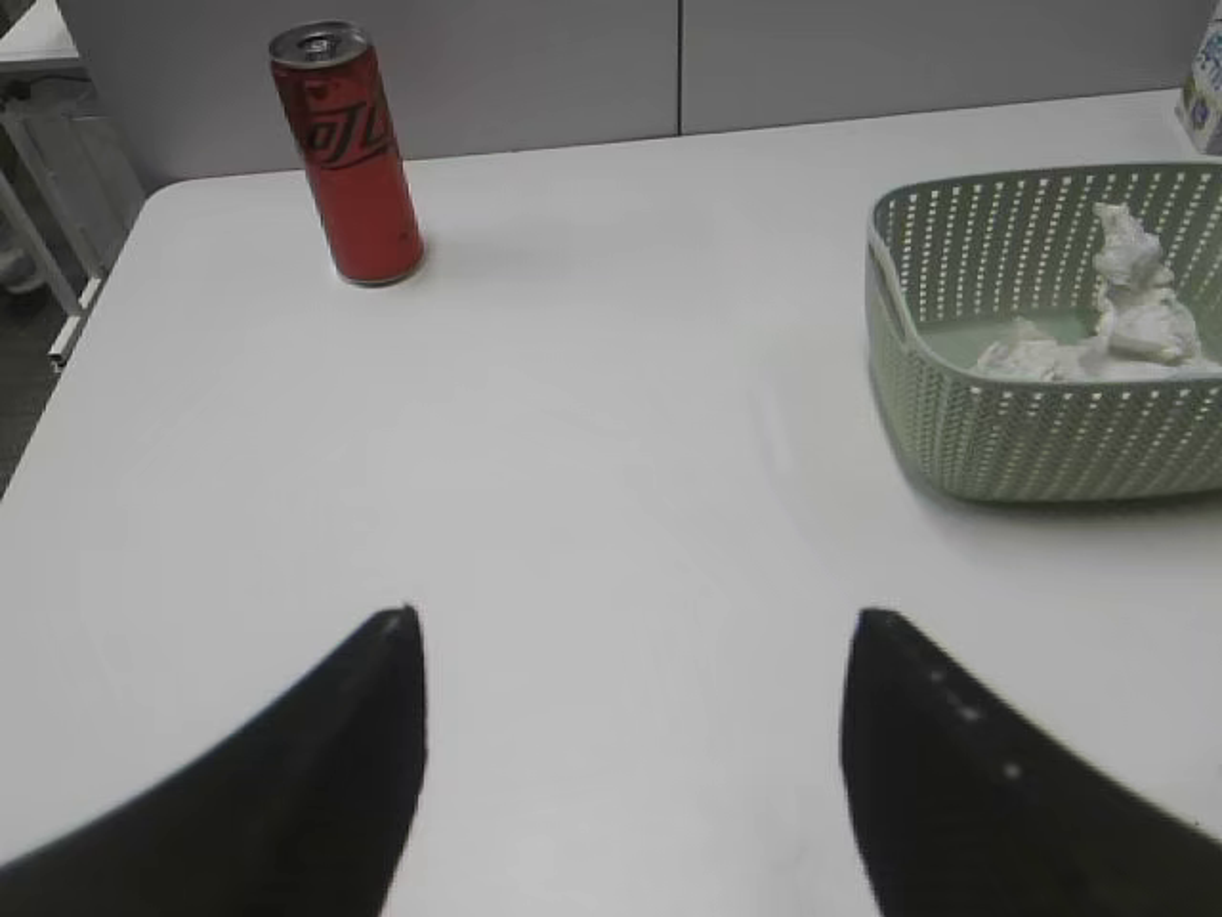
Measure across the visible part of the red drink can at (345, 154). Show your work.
Physical size ≈ 5.2 cm
Edges: (304, 166), (395, 140)
Size in pixels = √((395 - 304)² + (166 - 140)²) = 95 px
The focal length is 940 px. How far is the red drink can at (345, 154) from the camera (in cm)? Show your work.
Depth = focal length · physical size / size in pixels = 940 · 5.2 / 95 = 51.5 cm
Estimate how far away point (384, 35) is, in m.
0.616
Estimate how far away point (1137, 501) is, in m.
0.429
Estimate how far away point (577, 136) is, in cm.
68.0
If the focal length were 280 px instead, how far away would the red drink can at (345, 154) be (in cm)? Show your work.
Depth = focal length · physical size / size in pixels = 280 · 5.2 / 95 = 15.3 cm
